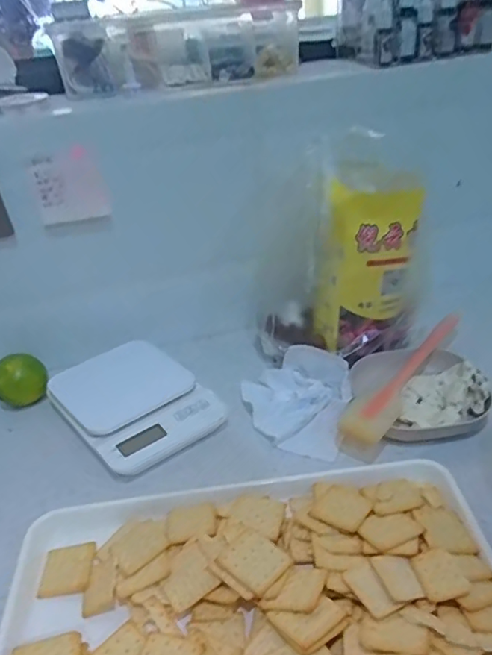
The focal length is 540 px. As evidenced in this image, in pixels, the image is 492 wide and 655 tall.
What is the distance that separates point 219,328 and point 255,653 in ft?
1.601

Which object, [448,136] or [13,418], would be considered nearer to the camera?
[13,418]

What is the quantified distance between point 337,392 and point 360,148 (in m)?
0.270

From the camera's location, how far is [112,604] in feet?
1.340

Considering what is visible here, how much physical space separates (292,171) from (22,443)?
44.7 centimetres

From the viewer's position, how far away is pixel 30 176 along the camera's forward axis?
628mm

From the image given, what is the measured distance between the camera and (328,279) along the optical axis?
0.636 metres

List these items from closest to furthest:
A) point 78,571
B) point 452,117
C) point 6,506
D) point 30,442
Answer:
point 78,571
point 6,506
point 30,442
point 452,117

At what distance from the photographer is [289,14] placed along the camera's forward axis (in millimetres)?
695

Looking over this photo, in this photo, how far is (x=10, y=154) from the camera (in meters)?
0.613

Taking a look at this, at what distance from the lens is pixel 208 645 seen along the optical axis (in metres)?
0.361

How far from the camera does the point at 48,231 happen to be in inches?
26.23

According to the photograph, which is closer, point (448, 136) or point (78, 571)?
point (78, 571)

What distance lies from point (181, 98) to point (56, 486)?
1.502 feet

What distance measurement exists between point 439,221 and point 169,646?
70.9 centimetres

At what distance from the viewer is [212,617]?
1.284 feet

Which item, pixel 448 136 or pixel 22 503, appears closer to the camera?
pixel 22 503

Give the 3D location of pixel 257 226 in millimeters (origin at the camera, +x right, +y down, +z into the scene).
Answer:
(15, -125, 732)

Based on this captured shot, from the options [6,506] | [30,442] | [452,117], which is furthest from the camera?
[452,117]

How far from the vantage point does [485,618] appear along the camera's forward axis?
0.355 m

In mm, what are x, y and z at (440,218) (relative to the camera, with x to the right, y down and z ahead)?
(293, -158, 837)

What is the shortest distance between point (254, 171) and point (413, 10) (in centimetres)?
25.4

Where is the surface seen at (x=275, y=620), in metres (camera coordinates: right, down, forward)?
(0.021, 0.219, 0.369)
